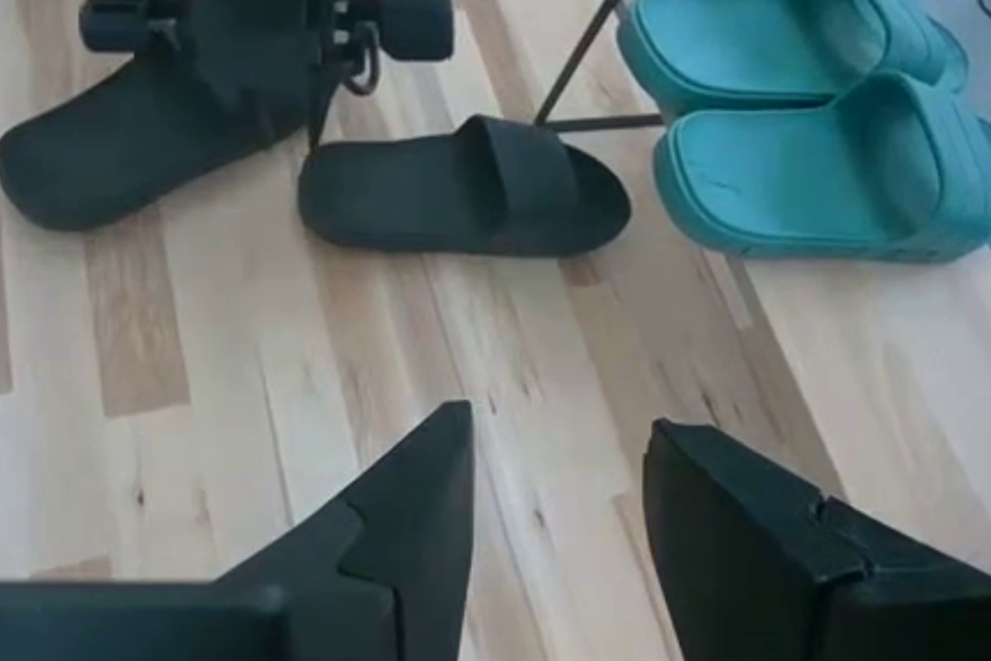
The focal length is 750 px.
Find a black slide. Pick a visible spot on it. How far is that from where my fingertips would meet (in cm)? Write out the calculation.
Where the fingertips would meet: at (561, 427), depth ≈ 10.9 cm
Black slide: at (488, 190), depth ≈ 53.0 cm
Forward = object depth − fingertip depth = 53.0 − 10.9 = 42.1 cm
Right of the fingertips ≈ -1.0 cm
Down from the fingertips ≈ -9.5 cm
Straight-line distance = √(forward² + right² + down²) = √(42.1² + (-1.0)² + (-9.5)²) = 43.2 cm
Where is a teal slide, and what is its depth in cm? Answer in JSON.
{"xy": [872, 176], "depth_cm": 43.3}
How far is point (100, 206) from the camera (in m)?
0.45
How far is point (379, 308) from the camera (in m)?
0.50
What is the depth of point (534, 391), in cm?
51.1
